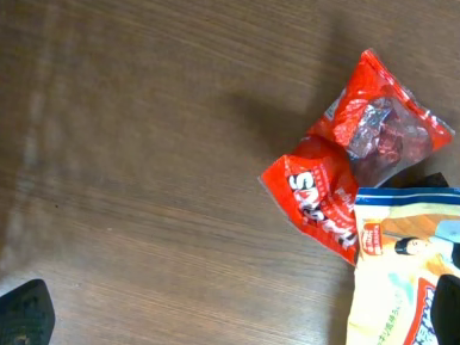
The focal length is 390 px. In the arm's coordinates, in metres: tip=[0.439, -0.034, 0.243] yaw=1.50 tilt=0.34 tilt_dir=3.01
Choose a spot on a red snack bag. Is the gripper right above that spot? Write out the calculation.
Red snack bag: at (378, 133)
Where the gripper would land: (238, 165)
Gap right in the image ≈ 0.114 m
Gap up in the image ≈ 0.031 m
Image right, in the arm's axes = (cos(yaw), sin(yaw)) = (cos(1.50), sin(1.50)) = (0.071, 0.997)
Image up, in the arm's axes = (-sin(yaw), cos(yaw)) = (-0.997, 0.071)
Move = gap right * image right + gap up * image up = 0.114 * (0.071, 0.997) + 0.031 * (-0.997, 0.071) = (-0.023, 0.116) m
Target = tip + move = (0.439, -0.034) + (-0.023, 0.116) = (0.416, 0.082) m
Length of the move = sqrt((-0.023)^2 + 0.116^2) = 0.118 m
Lined up (within 0.02 m)? 0.118 >= 0.02, so no
